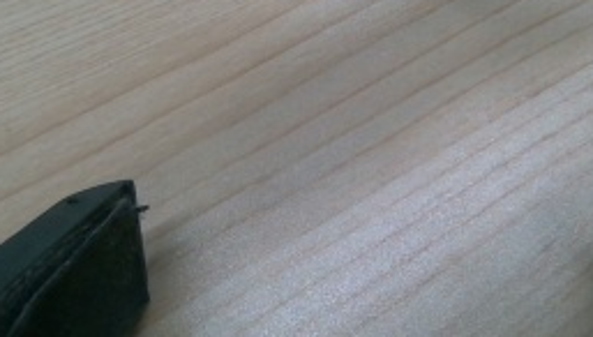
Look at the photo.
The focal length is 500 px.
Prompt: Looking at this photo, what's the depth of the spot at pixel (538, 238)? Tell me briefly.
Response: Close to 3.8 inches.

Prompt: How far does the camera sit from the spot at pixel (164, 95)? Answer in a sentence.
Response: That's 4.7 inches.

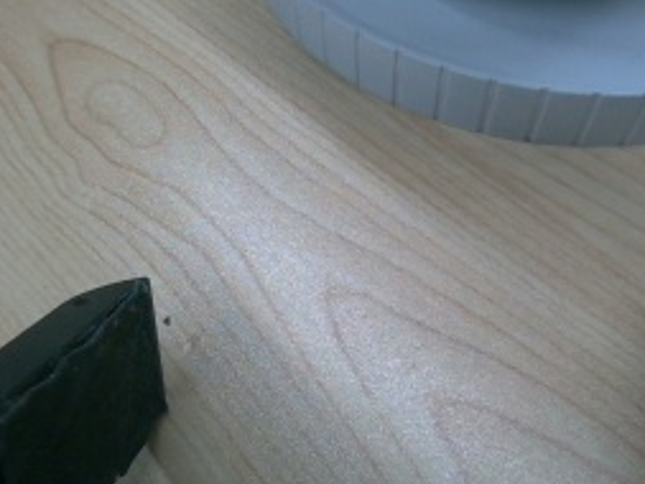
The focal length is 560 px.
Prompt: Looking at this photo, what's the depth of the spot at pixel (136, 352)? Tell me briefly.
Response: Close to 3.1 inches.

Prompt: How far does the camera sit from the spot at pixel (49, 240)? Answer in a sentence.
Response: That's 4.5 inches.

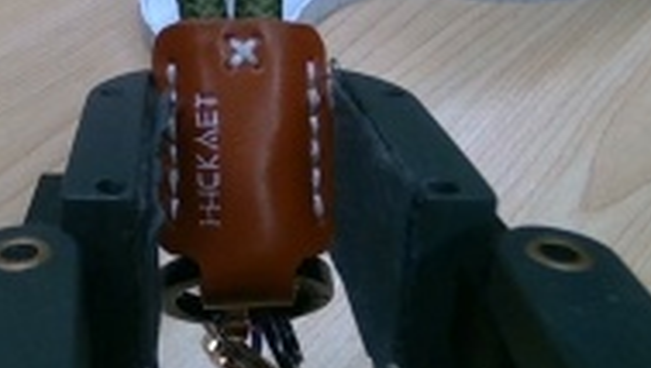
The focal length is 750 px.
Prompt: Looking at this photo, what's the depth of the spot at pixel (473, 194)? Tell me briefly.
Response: Close to 3.1 inches.

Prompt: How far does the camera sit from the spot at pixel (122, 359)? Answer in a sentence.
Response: That's 3.0 inches.

